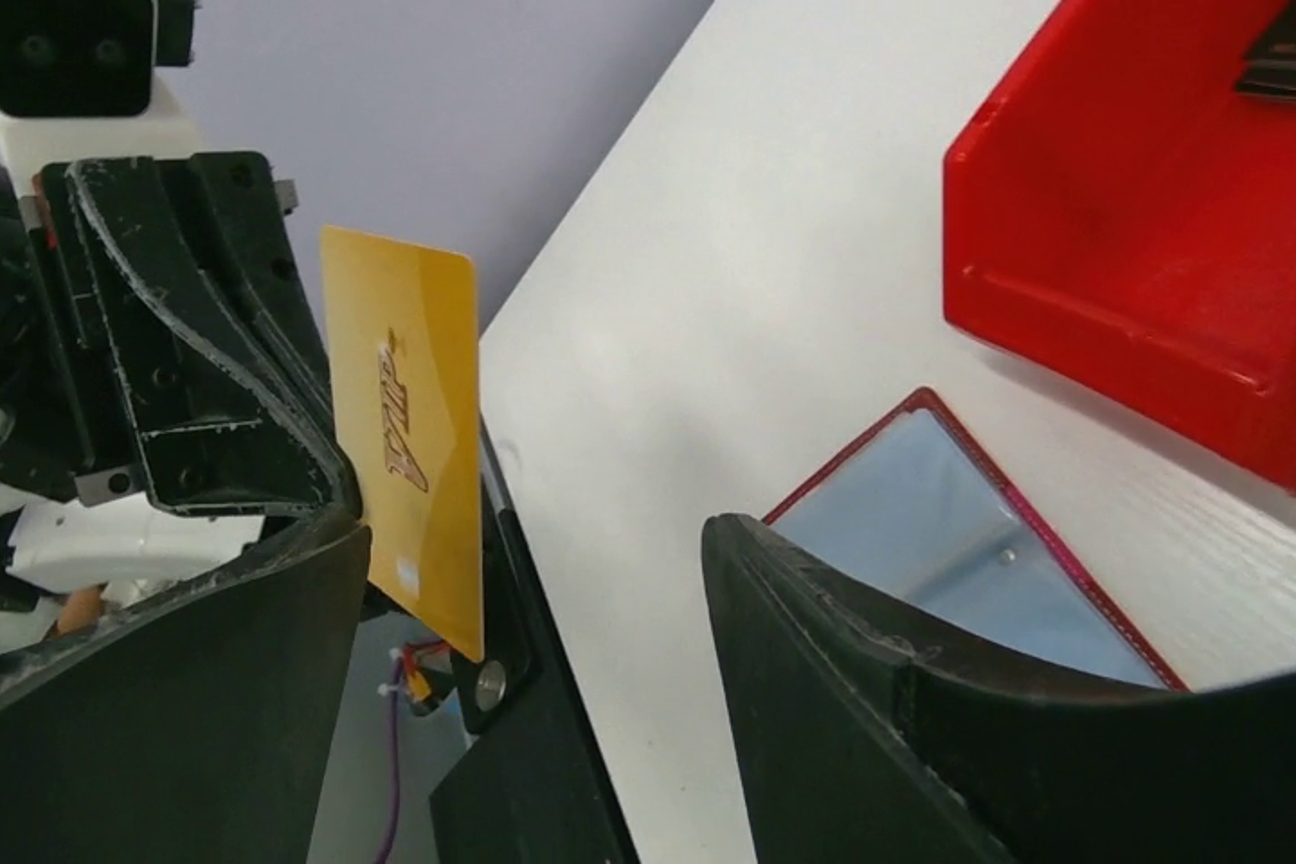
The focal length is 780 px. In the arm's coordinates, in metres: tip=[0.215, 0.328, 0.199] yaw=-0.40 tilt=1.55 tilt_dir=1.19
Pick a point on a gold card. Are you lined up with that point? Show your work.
Gold card: at (400, 287)
Going straight down, the gripper lands at: (1006, 723)
Offset right in the image ≈ 0.008 m, after correcting for the viewing angle (in raw pixels, the point is left of the landing spot)
Offset up in the image ≈ 0.034 m
Image right, in the arm's axes = (cos(yaw), sin(yaw)) = (cos(-0.40), sin(-0.40)) = (0.921, -0.389)
Image up, in the arm's axes = (-sin(yaw), cos(yaw)) = (0.389, 0.921)
Move = offset right * image right + offset up * image up = 0.008 * (0.921, -0.389) + 0.034 * (0.389, 0.921) = (0.021, 0.028) m
New position = tip + move = (0.215, 0.328) + (0.021, 0.028) = (0.236, 0.356) m
Length of the move = sqrt(0.021^2 + 0.028^2) = 0.035 m
Lined up (within 0.02 m)? 0.035 >= 0.02, so no
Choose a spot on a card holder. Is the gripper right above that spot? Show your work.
Card holder: at (908, 513)
Going straight down, the gripper lands at: (1006, 723)
Offset right in the image ≈ -0.009 m
Offset up in the image ≈ 0.082 m
Image right, in the arm's axes = (cos(yaw), sin(yaw)) = (cos(-0.40), sin(-0.40)) = (0.921, -0.389)
Image up, in the arm's axes = (-sin(yaw), cos(yaw)) = (0.389, 0.921)
Move = offset right * image right + offset up * image up = -0.009 * (0.921, -0.389) + 0.082 * (0.389, 0.921) = (0.024, 0.079) m
New position = tip + move = (0.215, 0.328) + (0.024, 0.079) = (0.239, 0.407) m
Length of the move = sqrt(0.024^2 + 0.079^2) = 0.083 m
Lined up (within 0.02 m)? 0.083 >= 0.02, so no
